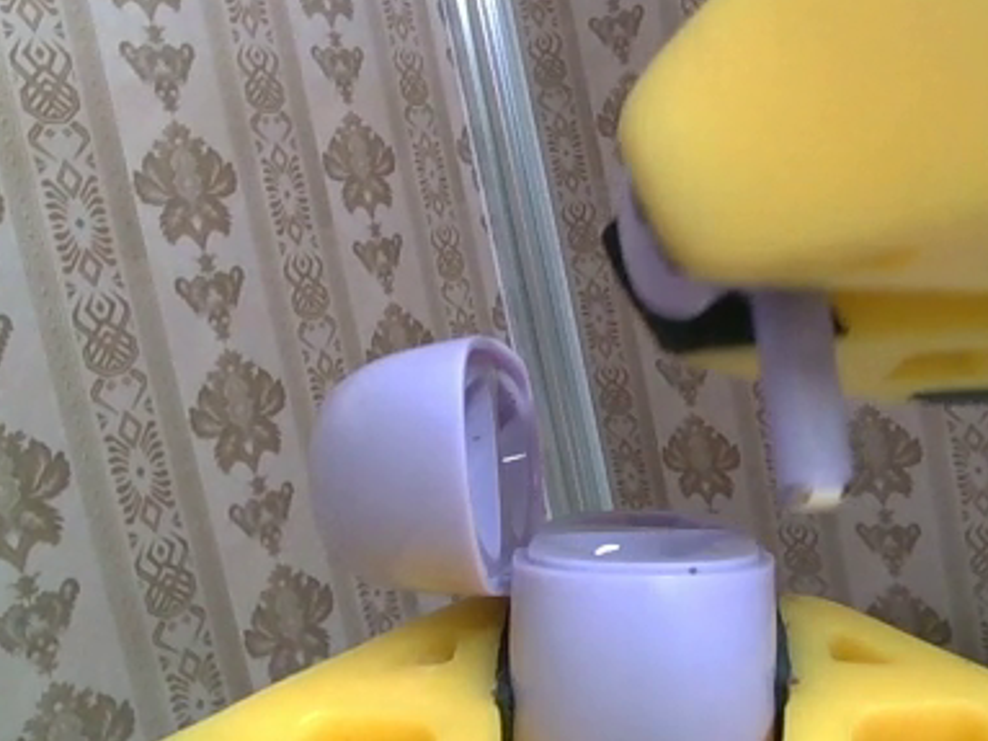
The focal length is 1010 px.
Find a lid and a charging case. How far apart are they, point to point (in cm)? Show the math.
Lid: at (426, 455), depth ≈ 7.3 cm
Charging case: at (638, 703), depth ≈ 6.7 cm
Difference across the image ≈ 2.2 cm
Depth difference = 7.3 - 6.7 = 0.6 cm
Distance = √(difference across the image² + depth difference²) = √(2.2² + 0.6²) = 2.3 cm
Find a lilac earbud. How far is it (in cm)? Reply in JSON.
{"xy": [806, 416], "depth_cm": 7.9}
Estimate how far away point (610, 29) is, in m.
0.767
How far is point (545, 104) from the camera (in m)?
0.807
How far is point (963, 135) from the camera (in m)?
0.061
